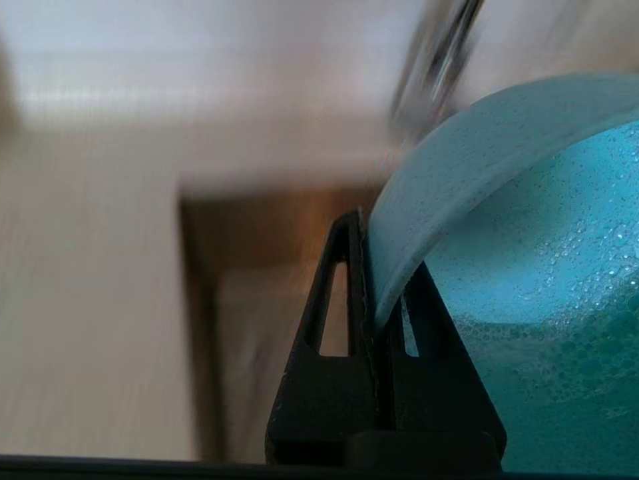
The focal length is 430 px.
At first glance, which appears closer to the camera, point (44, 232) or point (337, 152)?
point (44, 232)

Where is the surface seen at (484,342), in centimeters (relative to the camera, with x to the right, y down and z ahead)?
(6.1, 3.8, 15.9)

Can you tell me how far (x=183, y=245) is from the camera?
39.7 cm

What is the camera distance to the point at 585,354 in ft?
0.49

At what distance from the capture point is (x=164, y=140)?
0.45m

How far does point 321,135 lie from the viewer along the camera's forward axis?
1.636ft

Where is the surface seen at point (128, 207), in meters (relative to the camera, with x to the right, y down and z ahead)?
(-0.176, -0.030, 0.400)

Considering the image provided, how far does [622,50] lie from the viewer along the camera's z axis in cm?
53.3

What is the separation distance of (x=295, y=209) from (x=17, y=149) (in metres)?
0.28

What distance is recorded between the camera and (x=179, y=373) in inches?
12.63

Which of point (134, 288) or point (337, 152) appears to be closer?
point (134, 288)

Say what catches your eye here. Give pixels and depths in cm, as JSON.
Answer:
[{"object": "bowl", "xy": [574, 281], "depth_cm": 15.4}]

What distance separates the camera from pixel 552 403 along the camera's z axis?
0.15m

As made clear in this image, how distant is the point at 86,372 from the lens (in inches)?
12.26

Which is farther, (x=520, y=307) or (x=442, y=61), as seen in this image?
(x=442, y=61)

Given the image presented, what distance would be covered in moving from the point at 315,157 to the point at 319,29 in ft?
0.42

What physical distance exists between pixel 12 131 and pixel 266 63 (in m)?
0.26

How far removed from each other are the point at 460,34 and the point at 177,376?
386 mm
